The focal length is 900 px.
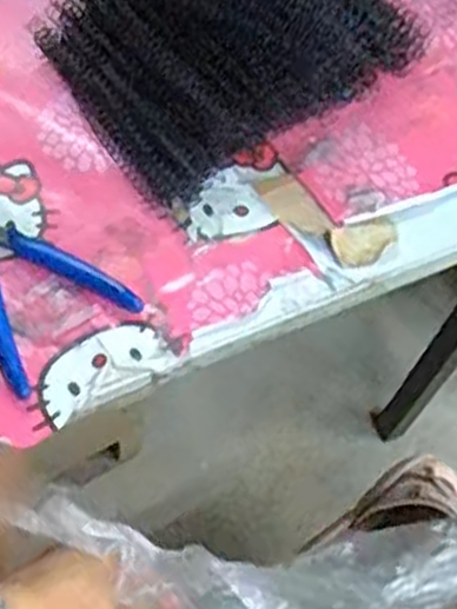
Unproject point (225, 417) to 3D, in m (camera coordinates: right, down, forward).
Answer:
(-0.005, 0.146, 1.203)

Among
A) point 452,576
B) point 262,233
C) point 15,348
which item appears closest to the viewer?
point 452,576

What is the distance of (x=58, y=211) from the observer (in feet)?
1.77

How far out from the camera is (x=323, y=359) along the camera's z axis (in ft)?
3.96

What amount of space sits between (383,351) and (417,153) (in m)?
0.67

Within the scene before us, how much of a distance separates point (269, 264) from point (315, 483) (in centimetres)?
77.0

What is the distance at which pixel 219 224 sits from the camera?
545 mm

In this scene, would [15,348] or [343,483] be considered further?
[343,483]

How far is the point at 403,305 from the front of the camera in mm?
1191

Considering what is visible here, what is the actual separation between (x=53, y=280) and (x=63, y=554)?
0.15 meters

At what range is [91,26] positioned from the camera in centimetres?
57.2

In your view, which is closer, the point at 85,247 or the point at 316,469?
the point at 85,247

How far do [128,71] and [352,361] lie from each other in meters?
0.72

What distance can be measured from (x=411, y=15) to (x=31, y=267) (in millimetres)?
320

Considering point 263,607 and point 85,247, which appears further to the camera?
point 85,247

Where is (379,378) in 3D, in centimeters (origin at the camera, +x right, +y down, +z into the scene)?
(19.9, 9.6, 122.7)

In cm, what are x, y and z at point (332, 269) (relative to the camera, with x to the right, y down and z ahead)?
(6.1, -2.1, 53.9)

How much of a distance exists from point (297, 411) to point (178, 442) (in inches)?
6.42

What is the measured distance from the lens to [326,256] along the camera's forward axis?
0.54 metres

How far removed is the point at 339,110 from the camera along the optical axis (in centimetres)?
58.2

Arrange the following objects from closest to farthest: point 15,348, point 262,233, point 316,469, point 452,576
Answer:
point 452,576 → point 15,348 → point 262,233 → point 316,469

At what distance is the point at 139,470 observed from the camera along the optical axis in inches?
46.77

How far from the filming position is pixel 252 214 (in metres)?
0.55
